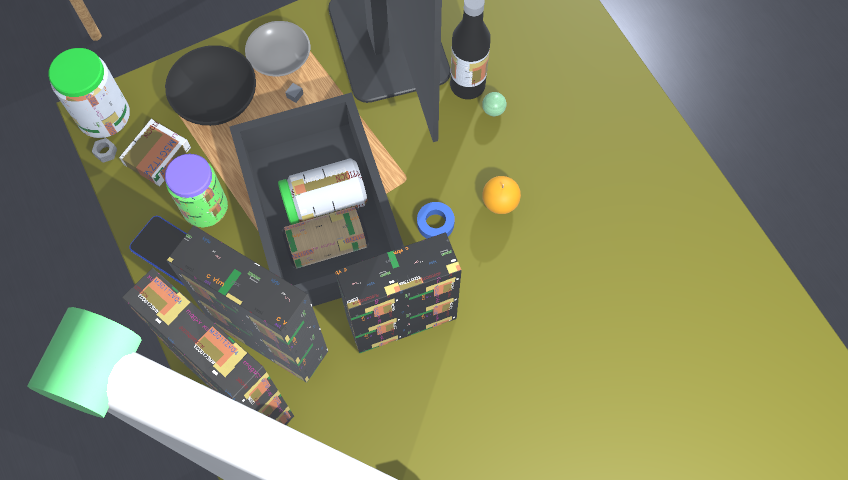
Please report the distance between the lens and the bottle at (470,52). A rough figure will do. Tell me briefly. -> Somewhere near 1.5 m.
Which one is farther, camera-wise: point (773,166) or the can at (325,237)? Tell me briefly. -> Point (773,166) is deeper.
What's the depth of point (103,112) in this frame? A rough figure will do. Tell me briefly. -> Approximately 1.5 m.
